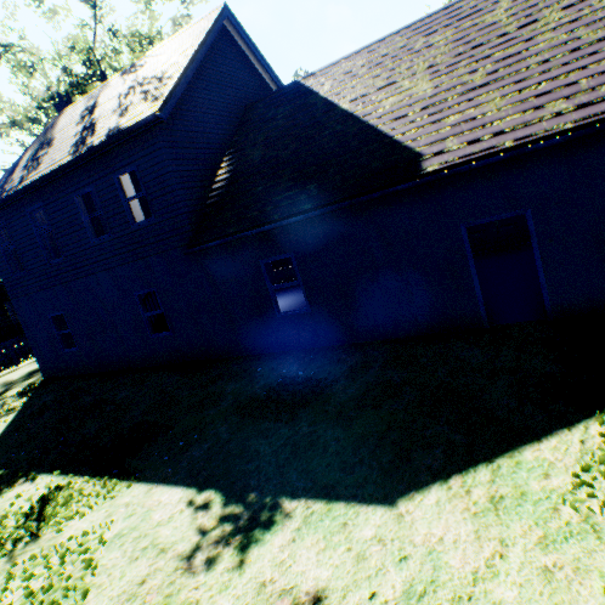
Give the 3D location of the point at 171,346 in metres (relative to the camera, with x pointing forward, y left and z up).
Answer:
(12.56, 4.19, -1.37)

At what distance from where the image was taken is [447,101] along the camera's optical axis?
27.3 feet

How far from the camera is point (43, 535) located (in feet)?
19.8

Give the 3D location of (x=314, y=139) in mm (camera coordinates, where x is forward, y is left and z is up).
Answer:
(10317, -311, 4496)

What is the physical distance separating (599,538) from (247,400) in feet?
20.1

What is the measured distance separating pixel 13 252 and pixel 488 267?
18217 mm

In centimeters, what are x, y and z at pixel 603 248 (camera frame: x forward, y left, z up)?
(696, -539, 100)

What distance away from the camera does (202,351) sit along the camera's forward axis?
39.5ft

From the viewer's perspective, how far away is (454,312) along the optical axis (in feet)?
27.7

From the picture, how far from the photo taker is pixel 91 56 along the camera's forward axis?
24.5 m

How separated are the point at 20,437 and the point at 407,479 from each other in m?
10.4

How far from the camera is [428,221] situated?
8028 mm

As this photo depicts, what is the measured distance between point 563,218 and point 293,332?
645 cm

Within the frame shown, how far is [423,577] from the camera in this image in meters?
3.70

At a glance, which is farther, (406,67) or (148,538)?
(406,67)

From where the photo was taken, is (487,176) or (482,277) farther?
(482,277)

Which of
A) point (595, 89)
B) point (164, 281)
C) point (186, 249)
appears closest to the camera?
point (595, 89)

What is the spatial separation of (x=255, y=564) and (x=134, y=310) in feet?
33.1

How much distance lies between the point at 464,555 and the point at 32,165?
1728 cm

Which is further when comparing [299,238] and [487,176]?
[299,238]

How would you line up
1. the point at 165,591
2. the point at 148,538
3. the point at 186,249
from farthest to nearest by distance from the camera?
1. the point at 186,249
2. the point at 148,538
3. the point at 165,591

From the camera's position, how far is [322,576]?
4011 mm

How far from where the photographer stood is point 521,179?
7095 millimetres
